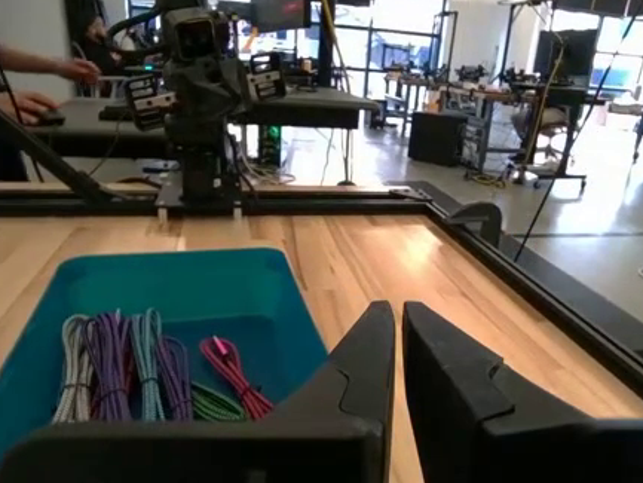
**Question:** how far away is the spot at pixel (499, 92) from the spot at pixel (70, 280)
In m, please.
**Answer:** Roughly 5.20 m

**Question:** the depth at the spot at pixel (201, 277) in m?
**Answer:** Roughly 0.49 m

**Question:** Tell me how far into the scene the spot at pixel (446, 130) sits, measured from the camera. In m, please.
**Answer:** Roughly 5.26 m

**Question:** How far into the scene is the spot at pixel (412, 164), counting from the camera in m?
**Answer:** Roughly 5.25 m

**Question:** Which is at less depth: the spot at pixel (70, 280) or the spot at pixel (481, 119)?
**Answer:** The spot at pixel (70, 280)

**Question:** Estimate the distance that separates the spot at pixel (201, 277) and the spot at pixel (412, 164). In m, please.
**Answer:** Roughly 4.96 m

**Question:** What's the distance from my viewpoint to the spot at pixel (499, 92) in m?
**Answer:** Roughly 4.92 m

